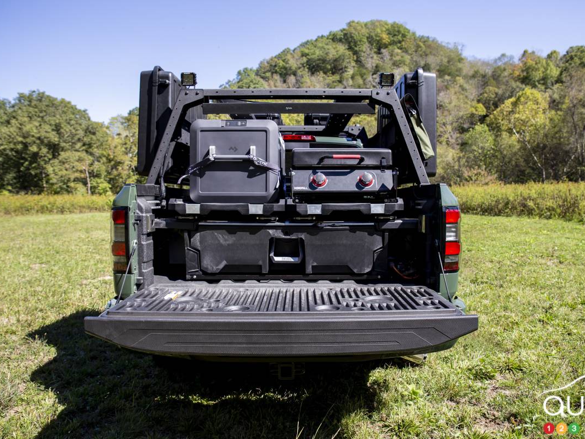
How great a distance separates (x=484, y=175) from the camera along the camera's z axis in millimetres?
28019

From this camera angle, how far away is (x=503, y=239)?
10.2 meters

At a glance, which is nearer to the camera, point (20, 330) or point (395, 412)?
point (395, 412)

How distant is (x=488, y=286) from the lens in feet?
18.8

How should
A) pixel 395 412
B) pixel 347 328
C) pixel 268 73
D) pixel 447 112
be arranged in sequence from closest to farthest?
1. pixel 347 328
2. pixel 395 412
3. pixel 447 112
4. pixel 268 73

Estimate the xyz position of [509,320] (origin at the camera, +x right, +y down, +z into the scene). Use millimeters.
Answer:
(2459, 1142, 4282)

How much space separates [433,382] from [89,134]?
173 feet

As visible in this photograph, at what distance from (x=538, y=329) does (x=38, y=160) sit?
48.2m

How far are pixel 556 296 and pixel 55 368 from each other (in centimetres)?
588

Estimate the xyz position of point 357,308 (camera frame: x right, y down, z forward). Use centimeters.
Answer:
(37, 51, 218)

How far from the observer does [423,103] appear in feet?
10.6

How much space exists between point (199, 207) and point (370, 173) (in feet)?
4.17

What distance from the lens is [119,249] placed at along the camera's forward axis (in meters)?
2.68

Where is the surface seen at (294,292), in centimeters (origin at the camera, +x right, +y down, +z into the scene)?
(2, 50, 260)

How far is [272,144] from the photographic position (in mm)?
2895

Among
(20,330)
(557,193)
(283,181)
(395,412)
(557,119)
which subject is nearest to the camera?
(395,412)

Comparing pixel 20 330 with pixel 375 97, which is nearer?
pixel 375 97

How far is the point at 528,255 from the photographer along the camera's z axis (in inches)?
315

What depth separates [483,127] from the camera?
38.8 meters

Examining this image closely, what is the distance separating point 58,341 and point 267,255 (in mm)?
2698

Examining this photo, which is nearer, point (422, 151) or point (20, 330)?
point (422, 151)

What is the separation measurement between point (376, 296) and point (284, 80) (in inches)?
2159

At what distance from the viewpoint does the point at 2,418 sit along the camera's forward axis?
2671mm
